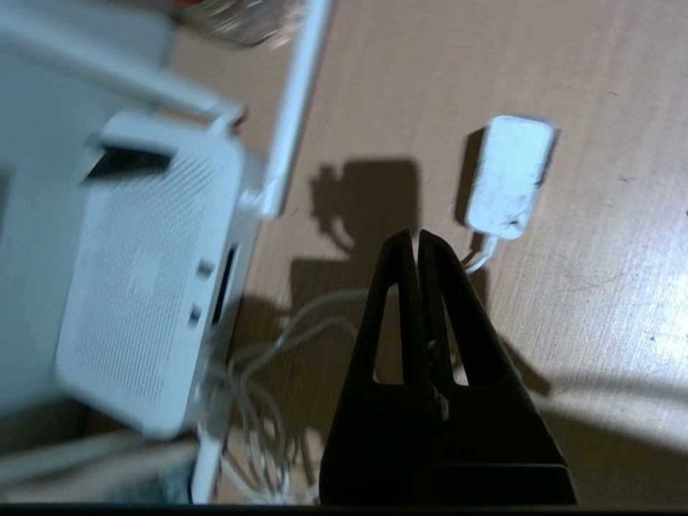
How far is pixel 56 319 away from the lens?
35.8cm

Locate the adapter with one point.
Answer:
[509, 175]

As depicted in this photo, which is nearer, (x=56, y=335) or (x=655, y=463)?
(x=655, y=463)

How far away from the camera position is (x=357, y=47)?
31.9 centimetres

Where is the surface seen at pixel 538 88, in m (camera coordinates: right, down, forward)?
(0.115, -0.100, 0.268)

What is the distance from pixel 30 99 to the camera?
0.953 feet

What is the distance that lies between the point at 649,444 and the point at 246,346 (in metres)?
0.265

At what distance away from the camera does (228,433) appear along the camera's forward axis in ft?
1.151

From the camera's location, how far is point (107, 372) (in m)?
0.346

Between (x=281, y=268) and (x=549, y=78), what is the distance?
21.4 cm

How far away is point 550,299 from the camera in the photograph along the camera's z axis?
0.862ft

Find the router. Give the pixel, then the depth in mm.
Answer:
(145, 286), 330 mm

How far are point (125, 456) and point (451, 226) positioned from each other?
0.268 meters

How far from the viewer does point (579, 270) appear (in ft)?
0.841

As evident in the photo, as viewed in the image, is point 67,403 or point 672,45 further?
point 67,403

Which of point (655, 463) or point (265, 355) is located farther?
point (265, 355)

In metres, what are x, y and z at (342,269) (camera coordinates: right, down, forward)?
(-0.001, 0.008, 0.319)

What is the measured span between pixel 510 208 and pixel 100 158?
28.3 centimetres

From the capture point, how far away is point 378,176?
30.9 cm
